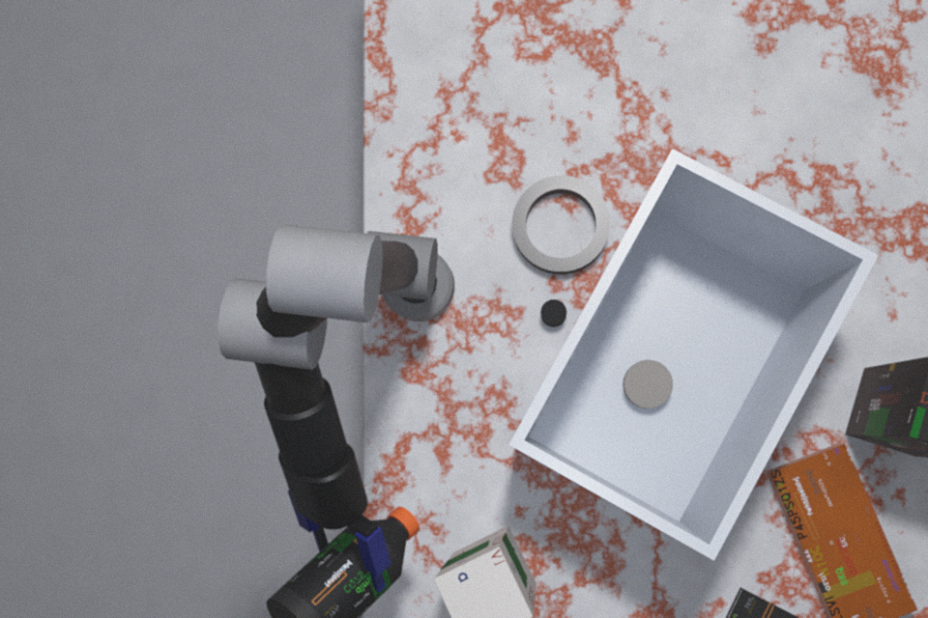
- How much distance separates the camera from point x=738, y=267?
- It's 114.1 centimetres away.
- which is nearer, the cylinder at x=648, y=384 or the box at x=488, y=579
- the box
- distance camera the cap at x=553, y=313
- The cap at x=553, y=313 sits about 113.3 centimetres away.
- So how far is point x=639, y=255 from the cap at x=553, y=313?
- Straight line: 11.6 centimetres.
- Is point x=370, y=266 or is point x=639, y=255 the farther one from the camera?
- Point x=639, y=255, by depth.
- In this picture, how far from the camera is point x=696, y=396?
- Approximately 113.1 centimetres.
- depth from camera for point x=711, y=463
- Close to 111.4 centimetres.
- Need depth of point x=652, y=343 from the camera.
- It's 114.0 centimetres away.
